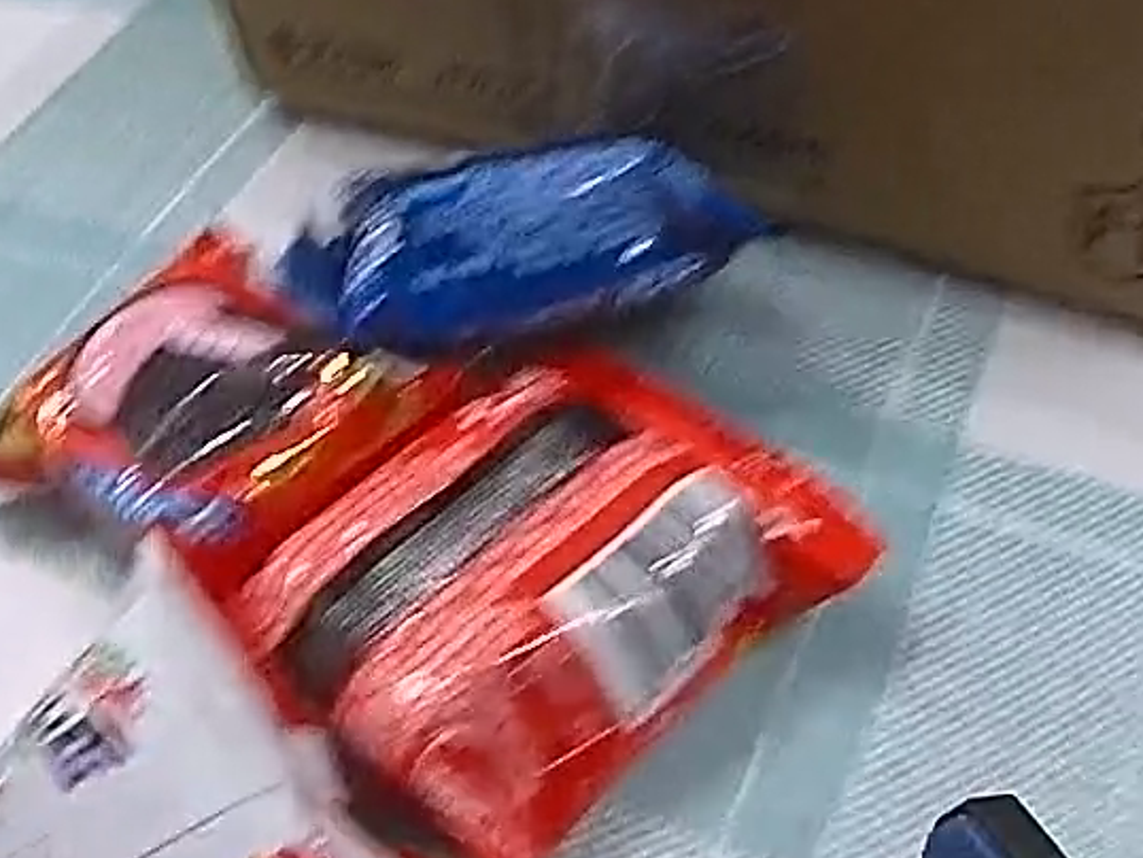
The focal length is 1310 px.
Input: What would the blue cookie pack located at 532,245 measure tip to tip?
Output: About 7 cm.
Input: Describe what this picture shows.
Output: A blurry view of shiny red and blue packs lying on a pale checked cloth, with a brown cardboard box behind them and a white item at the lower left.
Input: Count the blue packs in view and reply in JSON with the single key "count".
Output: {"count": 1}
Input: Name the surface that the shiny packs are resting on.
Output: a checked cloth
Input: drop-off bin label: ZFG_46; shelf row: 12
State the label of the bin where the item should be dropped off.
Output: ZFG_46
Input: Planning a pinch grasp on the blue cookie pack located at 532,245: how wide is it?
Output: About 3 cm.
